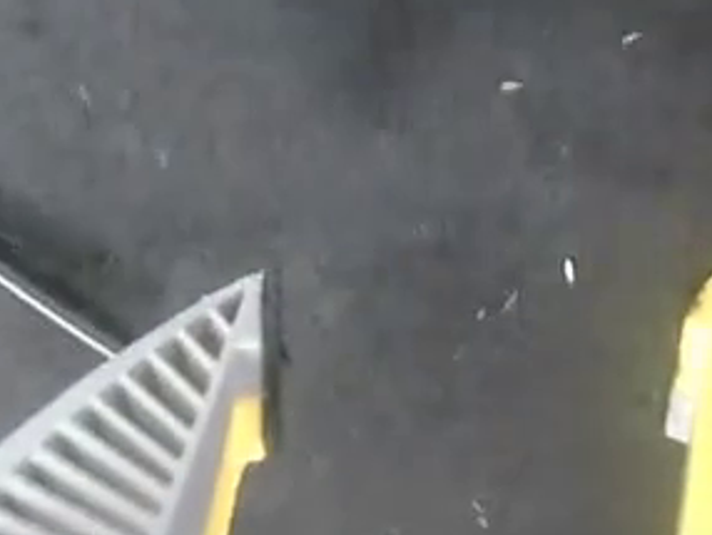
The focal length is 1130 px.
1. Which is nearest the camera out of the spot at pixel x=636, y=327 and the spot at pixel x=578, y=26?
spot at pixel x=578, y=26
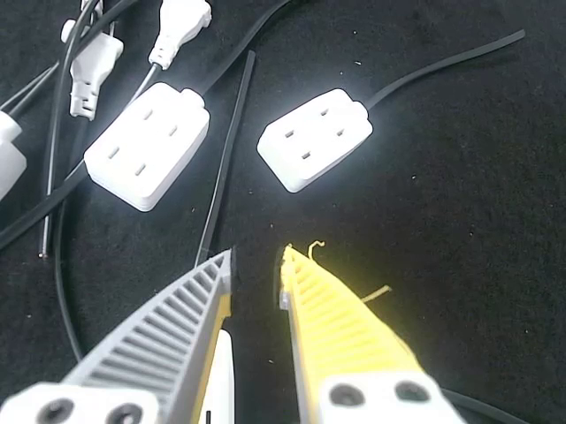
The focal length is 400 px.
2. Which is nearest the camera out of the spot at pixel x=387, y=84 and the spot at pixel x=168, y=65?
spot at pixel x=168, y=65
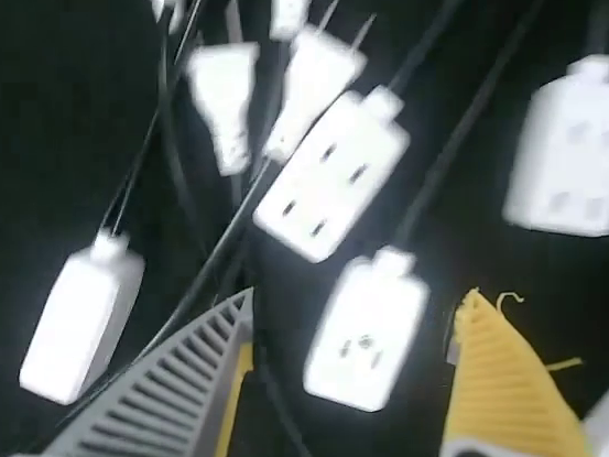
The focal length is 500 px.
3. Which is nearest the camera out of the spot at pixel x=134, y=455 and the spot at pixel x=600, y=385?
spot at pixel x=134, y=455
